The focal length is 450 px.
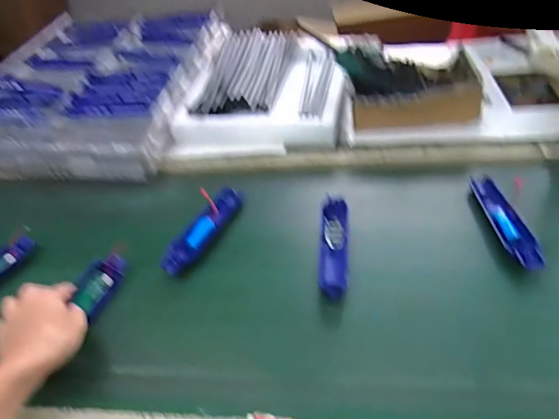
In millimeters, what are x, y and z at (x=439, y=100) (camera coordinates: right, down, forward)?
(247, -167, 699)

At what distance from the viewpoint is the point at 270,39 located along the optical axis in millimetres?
991

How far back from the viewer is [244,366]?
539mm

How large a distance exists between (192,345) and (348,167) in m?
0.380

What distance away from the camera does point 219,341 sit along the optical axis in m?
0.533

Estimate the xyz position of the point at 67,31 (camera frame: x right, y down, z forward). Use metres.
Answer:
(-0.545, -0.458, 1.164)

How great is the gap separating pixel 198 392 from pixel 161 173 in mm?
373

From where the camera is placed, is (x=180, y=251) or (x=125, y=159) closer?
(x=180, y=251)

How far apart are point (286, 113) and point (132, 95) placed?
0.302m

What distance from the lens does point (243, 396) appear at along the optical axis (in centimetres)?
53.1

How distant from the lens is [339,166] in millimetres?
742

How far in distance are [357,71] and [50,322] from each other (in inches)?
23.15

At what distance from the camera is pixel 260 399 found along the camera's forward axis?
0.537 meters

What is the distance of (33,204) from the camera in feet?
2.657

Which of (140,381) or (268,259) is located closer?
(140,381)

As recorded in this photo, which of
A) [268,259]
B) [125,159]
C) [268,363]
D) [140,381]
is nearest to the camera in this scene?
[140,381]

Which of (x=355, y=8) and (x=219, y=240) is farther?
(x=355, y=8)

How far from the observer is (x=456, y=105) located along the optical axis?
2.311 ft

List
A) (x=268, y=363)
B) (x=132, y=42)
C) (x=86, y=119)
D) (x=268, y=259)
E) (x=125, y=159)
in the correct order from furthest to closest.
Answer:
(x=132, y=42) > (x=86, y=119) > (x=125, y=159) > (x=268, y=259) > (x=268, y=363)

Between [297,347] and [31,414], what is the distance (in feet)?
0.957

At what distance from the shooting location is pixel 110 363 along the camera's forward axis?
48.0cm

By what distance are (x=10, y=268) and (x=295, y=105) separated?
0.528 metres

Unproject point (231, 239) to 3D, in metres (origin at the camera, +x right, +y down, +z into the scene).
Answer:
(-0.065, 0.041, 0.622)
